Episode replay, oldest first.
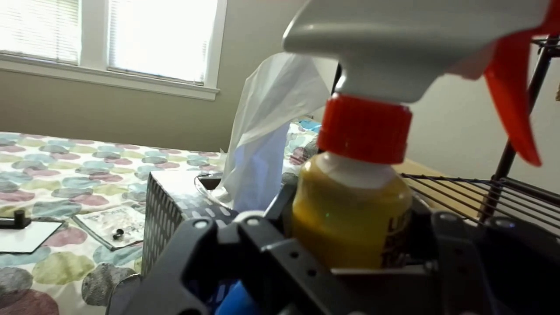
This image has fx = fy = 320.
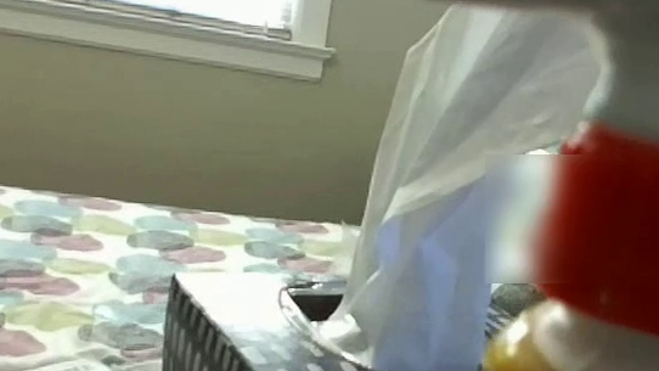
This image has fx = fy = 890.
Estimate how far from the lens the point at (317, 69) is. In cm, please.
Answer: approximately 298.1 cm
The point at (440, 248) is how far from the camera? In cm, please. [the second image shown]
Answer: approximately 25.8 cm
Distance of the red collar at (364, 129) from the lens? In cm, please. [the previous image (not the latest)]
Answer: approximately 11.5 cm
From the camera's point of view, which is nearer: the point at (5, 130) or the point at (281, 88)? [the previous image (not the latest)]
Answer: the point at (281, 88)
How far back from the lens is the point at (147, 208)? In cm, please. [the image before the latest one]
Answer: approximately 27.2 cm
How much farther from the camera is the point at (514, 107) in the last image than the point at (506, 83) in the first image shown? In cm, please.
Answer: 14.5 cm
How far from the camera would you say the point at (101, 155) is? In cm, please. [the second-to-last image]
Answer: approximately 181.3 cm
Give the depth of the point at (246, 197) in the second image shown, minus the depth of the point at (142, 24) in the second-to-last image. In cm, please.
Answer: 43.0 cm
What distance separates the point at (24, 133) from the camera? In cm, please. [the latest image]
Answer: approximately 287.5 cm
